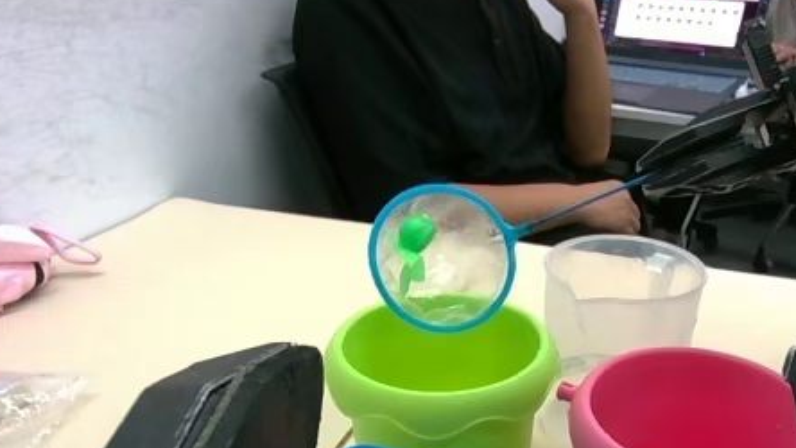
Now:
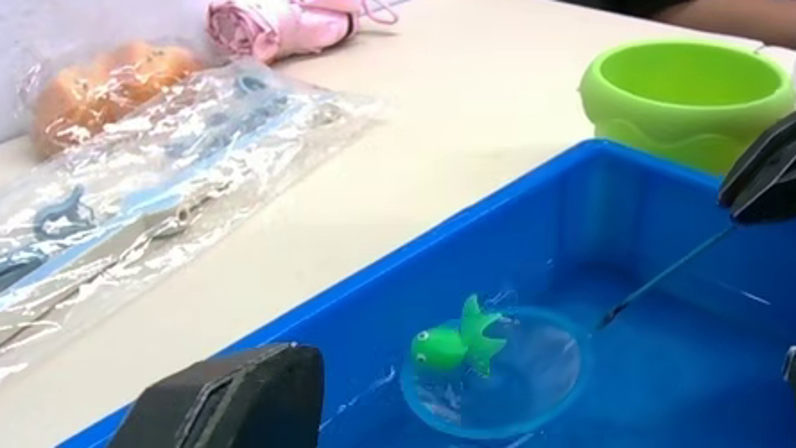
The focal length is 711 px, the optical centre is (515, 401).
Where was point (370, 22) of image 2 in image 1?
[65, 263]
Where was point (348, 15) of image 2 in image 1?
[35, 264]
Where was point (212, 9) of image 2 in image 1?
out of view
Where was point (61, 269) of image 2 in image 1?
out of view
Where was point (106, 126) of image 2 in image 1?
out of view
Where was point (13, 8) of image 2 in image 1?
out of view
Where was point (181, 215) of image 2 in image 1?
out of view
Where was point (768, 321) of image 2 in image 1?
out of view
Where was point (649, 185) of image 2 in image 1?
out of view
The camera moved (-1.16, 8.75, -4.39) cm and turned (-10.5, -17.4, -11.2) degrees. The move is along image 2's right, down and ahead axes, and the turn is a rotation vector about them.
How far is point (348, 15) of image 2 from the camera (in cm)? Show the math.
In image 1: (35, 264)
Lens distortion: too large to triangulate
Depth by eye ≈ 65.1 cm
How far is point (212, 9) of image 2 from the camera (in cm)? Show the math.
In image 1: out of view, so can't triangulate
Depth by eye ≈ 57.8 cm
